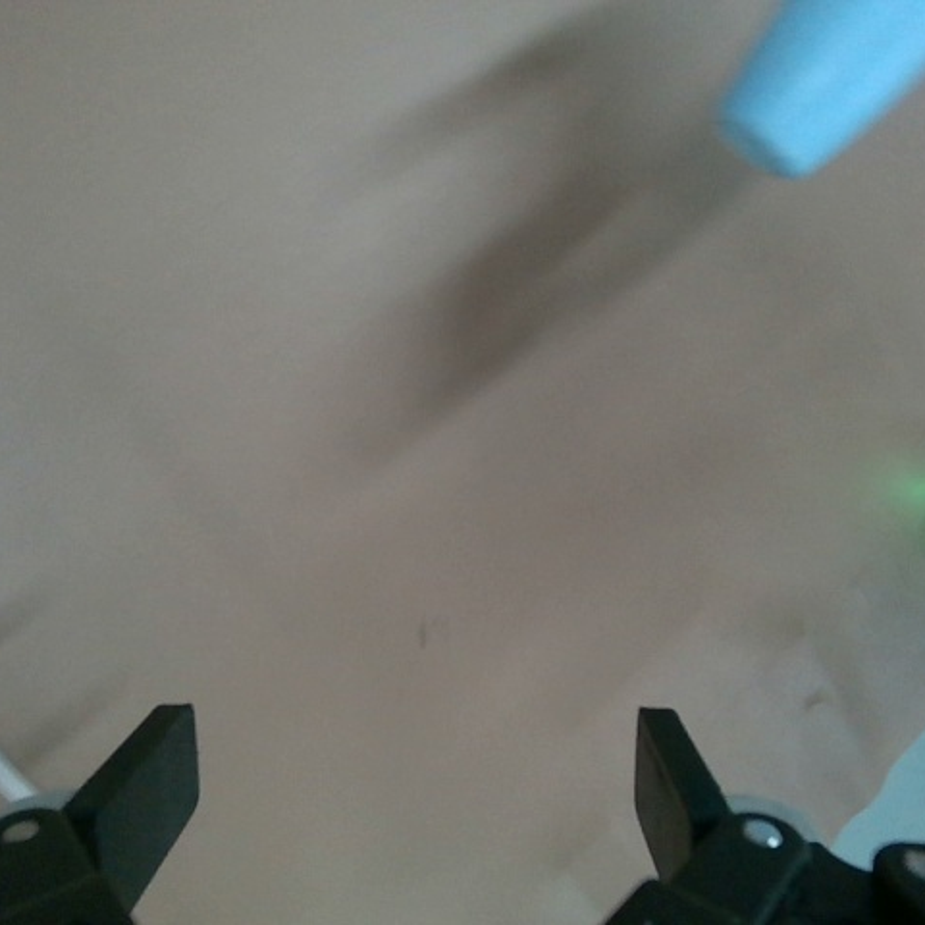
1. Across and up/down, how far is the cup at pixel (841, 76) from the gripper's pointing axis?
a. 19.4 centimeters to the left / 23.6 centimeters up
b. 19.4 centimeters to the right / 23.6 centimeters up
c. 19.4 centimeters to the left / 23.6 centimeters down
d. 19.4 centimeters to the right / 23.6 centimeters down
b
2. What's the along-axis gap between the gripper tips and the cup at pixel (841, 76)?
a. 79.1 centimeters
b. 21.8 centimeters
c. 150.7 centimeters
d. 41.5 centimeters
b
